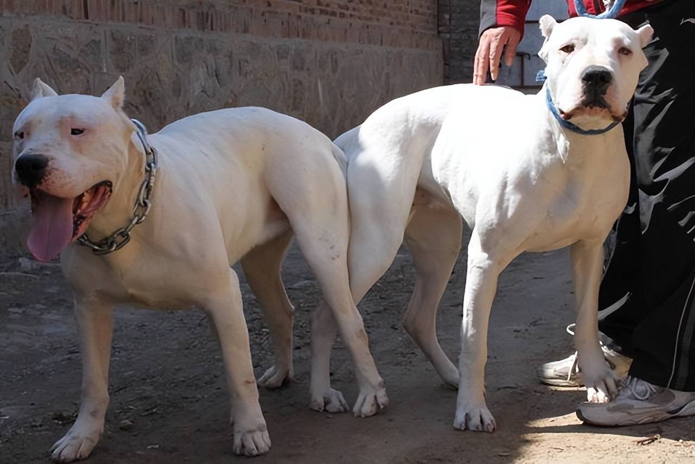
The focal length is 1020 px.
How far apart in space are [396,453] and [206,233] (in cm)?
112

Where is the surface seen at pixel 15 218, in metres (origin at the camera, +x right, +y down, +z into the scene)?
(-2.28, -0.09, 7.00)

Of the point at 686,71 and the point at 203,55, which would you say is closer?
the point at 686,71

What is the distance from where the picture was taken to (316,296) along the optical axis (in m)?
6.75

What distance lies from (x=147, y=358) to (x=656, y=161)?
2.82 m

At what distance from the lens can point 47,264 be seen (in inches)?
281

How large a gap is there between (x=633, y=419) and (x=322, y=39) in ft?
23.4

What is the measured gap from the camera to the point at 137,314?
245 inches

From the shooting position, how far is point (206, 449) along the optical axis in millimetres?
4078

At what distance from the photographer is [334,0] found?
10586 millimetres

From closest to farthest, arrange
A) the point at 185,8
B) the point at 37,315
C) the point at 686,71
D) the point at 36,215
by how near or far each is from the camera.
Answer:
the point at 36,215, the point at 686,71, the point at 37,315, the point at 185,8

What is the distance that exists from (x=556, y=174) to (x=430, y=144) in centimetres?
76

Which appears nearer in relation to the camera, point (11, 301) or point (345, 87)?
point (11, 301)

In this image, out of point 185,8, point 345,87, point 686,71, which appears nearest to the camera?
point 686,71

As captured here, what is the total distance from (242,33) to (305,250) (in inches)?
208

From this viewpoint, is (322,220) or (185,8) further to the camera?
(185,8)

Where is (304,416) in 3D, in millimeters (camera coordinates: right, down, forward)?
(-185, 801, 4438)

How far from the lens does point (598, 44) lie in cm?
371

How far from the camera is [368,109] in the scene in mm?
11445

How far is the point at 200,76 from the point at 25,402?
15.1ft

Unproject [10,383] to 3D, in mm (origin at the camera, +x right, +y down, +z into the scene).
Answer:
(-1633, 735, 4941)

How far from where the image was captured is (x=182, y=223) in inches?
147

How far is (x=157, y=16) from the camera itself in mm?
8219
